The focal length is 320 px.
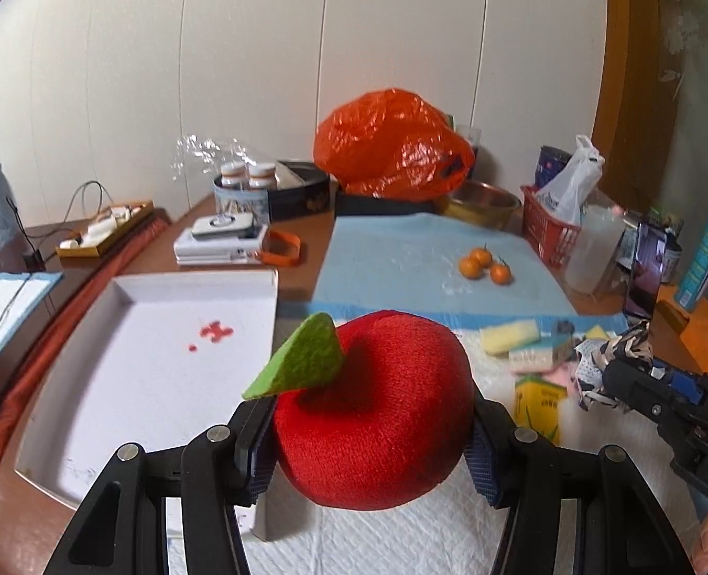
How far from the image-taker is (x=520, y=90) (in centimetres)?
64.6

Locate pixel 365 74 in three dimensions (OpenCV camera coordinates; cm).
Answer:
(2.0, -52.0, 66.5)

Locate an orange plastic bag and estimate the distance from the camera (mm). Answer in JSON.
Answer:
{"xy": [390, 147], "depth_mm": 561}

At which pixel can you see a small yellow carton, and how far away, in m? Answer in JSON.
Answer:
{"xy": [540, 404], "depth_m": 0.230}

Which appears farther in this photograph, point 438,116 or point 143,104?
point 143,104

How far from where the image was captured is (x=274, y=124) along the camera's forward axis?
0.74 meters

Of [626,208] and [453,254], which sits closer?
[453,254]

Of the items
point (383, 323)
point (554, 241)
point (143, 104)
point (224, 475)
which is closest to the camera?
point (224, 475)

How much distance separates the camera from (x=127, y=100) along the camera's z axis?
66.3cm

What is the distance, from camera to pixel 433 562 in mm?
165

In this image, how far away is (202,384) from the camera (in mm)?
289

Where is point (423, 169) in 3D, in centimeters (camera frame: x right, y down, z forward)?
(12.3, -21.4, 54.5)

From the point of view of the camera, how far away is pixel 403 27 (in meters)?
0.59

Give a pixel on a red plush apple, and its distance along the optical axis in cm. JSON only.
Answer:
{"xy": [374, 415], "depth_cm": 7.5}

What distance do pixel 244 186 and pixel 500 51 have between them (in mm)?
706

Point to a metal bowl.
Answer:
(485, 202)

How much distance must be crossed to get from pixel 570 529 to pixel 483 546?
0.08m

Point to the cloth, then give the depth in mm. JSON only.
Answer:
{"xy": [605, 357], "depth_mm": 130}

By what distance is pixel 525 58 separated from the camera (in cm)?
59.2

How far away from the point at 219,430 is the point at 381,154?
1.883ft

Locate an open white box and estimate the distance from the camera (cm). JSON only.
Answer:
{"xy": [165, 352], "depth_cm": 31.8}

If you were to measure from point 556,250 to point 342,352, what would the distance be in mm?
568

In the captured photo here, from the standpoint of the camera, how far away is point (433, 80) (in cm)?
66.2
